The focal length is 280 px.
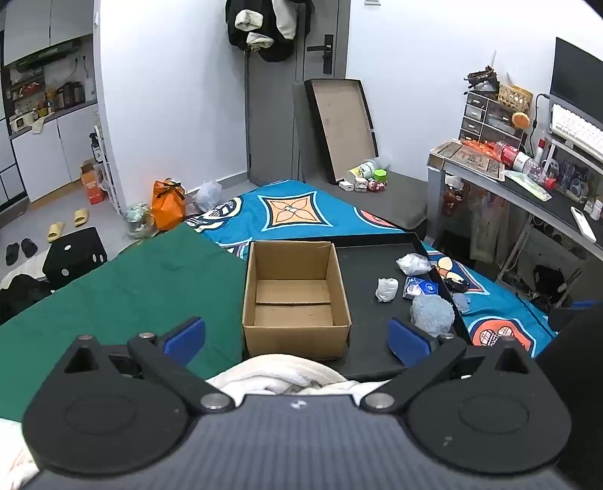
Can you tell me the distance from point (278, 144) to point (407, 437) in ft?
5.791

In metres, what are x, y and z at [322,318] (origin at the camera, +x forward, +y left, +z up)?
(0.500, -0.046, -0.121)

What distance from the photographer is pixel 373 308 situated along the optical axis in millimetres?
531

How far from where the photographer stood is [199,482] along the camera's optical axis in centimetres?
3.4

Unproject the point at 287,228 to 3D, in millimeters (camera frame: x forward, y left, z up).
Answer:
(741, 26, 61)

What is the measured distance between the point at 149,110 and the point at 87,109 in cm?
121.2

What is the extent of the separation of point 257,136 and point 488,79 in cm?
145.7

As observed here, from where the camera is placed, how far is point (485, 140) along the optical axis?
714mm

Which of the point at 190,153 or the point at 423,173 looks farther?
the point at 190,153

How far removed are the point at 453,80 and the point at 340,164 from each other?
581 mm

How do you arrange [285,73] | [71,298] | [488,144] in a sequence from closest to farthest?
[71,298]
[488,144]
[285,73]

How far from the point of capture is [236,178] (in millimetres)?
1939

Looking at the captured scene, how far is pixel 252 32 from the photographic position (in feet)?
3.395

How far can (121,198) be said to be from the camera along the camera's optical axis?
1408 mm

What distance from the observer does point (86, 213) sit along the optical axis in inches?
61.79

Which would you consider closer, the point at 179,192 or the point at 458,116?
the point at 458,116

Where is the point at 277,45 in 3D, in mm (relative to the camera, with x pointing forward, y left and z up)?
(1145, 100, 1047)

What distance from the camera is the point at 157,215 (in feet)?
4.634

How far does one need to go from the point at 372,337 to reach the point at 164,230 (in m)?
1.352

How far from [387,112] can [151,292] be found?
44.40 inches

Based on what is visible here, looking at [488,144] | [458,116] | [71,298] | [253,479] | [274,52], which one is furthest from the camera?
[274,52]

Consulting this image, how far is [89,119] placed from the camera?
5.763 feet

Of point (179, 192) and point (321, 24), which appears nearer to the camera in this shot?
point (321, 24)
